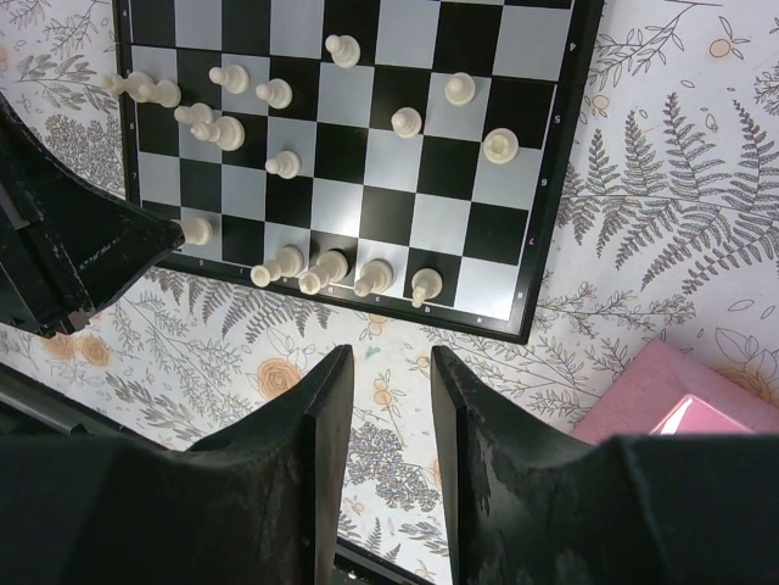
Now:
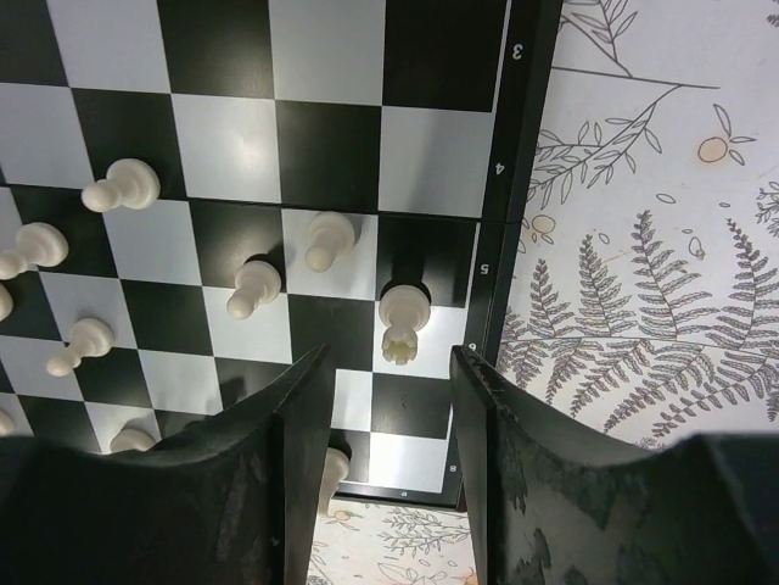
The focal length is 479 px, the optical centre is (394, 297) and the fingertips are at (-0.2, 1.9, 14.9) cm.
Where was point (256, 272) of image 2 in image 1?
[406, 116]
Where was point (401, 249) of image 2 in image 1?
[502, 103]
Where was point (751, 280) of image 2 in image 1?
[755, 150]
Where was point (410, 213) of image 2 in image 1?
[512, 77]
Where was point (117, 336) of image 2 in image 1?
[302, 167]
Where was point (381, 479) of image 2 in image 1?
[463, 304]
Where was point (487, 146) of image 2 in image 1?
[566, 31]
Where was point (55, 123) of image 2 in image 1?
[307, 15]
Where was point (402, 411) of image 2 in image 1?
[488, 238]
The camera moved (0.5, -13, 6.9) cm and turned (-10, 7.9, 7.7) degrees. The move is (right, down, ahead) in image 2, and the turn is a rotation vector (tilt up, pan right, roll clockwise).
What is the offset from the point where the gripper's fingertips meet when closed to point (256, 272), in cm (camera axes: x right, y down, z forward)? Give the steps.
Match in image 1: (406, 116)
Lens distortion: small
With the camera's turn undone = (406, 116) rotated by (10, -7.9, -7.7) degrees = (305, 15)
Disparity in y = 15 − 272 = -257 px
Pixels from centre = 15 − 297 = -282 px
Depth = (focal length × move down − pixels from centre × move ahead) / disparity = (479 × (-13) − (-282) × 6.9) / (-257) = (-6227 − (-1945.8)) / (-257) = -4281.2 / (-257) = 16.7 cm
Right of the camera = (x − centre x) × depth / focal length = (256 − 394) × 16.7 / 479 = -4.8 cm
Down from the camera = (y − centre y) × depth / focal length = (272 − 297) × 16.7 / 479 = -0.9 cm
Offset = (right, down, depth) − fingertips = (-4.8, -0.9, 16.7) − (-0.2, 1.9, 14.9) = (-4.6, -2.8, 1.8) cm
If I closed now, would that point be between the fingertips? no
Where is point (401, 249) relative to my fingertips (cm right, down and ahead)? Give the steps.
Match in image 1: (502, 103)
Lens distortion: small
With the camera's turn undone = (502, 103) rotated by (10, -7.9, -7.7) degrees = (407, -8)
Disparity in y = -8 − 249 = -257 px
Pixels from centre = -8 − 297 = -305 px
Depth = (focal length × move down − pixels from centre × move ahead) / disparity = (479 × (-13) − (-305) × 6.9) / (-257) = (-6227 − (-2104.5)) / (-257) = -4122.5 / (-257) = 16.0 cm
Right of the camera = (x − centre x) × depth / focal length = (401 − 394) × 16.0 / 479 = 0.2 cm
Down from the camera = (y − centre y) × depth / focal length = (249 − 297) × 16.0 / 479 = -1.6 cm
Offset = (right, down, depth) − fingertips = (0.2, -1.6, 16.0) − (-0.2, 1.9, 14.9) = (0.4, -3.5, 1.1) cm
If I closed now, would that point be between the fingertips? no
